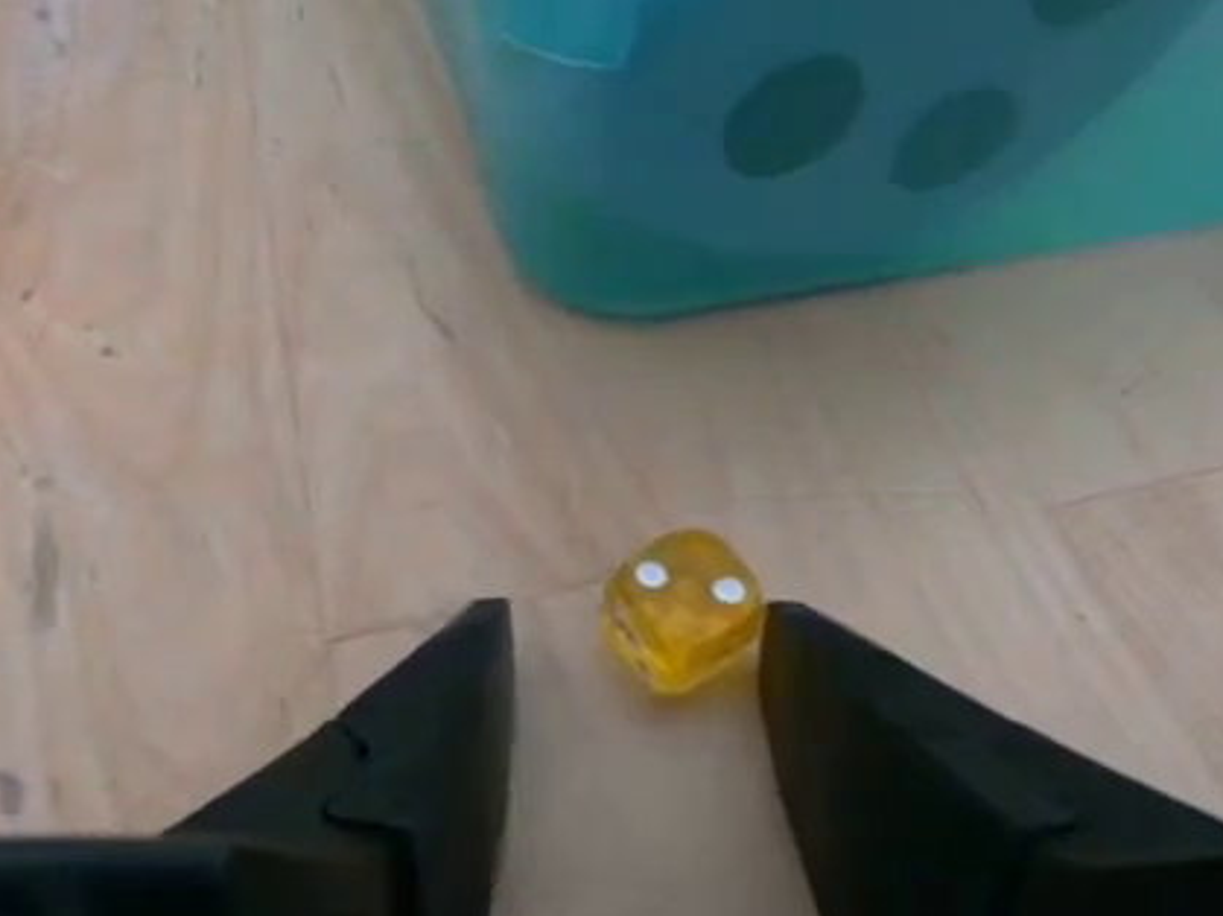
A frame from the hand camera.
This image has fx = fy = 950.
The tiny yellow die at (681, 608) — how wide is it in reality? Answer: Approx. 1.9cm.
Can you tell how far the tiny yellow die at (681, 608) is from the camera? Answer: Approx. 11.0cm.
